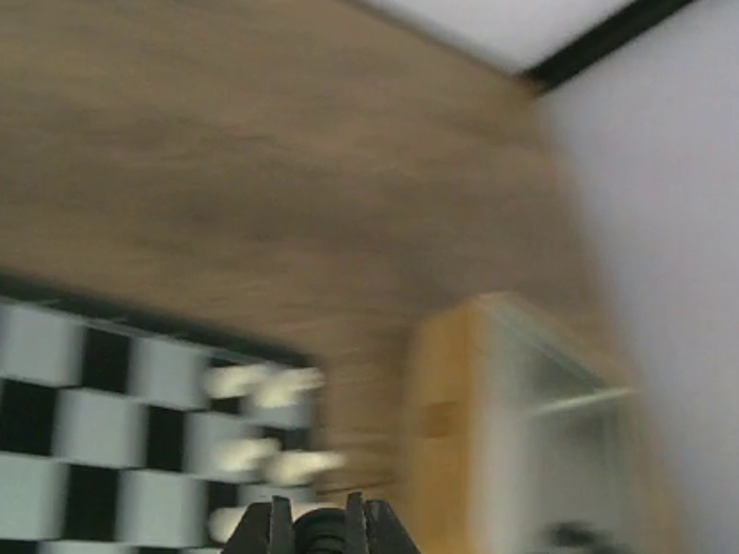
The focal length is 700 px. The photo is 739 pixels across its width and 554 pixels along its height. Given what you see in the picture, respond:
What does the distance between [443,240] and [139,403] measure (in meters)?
0.317

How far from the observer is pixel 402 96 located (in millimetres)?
612

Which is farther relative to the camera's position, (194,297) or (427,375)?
(427,375)

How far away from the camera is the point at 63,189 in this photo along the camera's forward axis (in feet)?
1.133

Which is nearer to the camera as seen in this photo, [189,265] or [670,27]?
[189,265]

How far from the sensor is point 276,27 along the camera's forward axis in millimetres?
523

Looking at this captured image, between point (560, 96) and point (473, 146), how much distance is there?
24.7cm

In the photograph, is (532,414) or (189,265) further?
(532,414)

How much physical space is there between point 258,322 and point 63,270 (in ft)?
0.383

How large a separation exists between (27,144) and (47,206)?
35 mm

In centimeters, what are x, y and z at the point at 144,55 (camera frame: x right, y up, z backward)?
(-13.8, 13.6, -42.0)

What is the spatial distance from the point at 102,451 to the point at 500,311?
33.3 cm

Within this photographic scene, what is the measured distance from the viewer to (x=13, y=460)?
0.872ft

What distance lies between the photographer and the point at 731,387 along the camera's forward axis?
0.696m

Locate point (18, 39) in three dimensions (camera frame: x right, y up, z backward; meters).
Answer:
(-0.188, 0.127, -0.360)

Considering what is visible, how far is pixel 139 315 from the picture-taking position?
0.332m

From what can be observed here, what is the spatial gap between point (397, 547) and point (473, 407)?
36.1 cm

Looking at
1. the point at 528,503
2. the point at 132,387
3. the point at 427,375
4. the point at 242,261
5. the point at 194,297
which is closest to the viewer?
the point at 132,387

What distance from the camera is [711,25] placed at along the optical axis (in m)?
0.741

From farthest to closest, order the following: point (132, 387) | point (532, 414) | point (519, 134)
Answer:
1. point (519, 134)
2. point (532, 414)
3. point (132, 387)

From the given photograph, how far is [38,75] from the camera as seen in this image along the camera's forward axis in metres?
0.361

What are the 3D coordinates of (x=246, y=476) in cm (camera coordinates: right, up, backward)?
(-6.1, -9.9, -33.9)

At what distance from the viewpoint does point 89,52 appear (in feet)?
1.282
